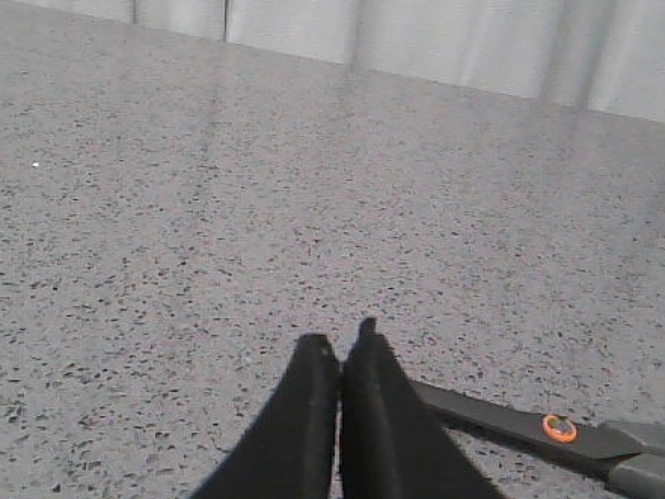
How far does the camera sit from the point at (444, 187)?
(a) 40 centimetres (b) 22 centimetres
a
Which object, the point at (125, 380) or the point at (288, 376), has more distance to the camera?
(a) the point at (125, 380) (b) the point at (288, 376)
a
How far does the camera sit from the point at (225, 359)?
(a) 25 centimetres (b) 40 centimetres
a
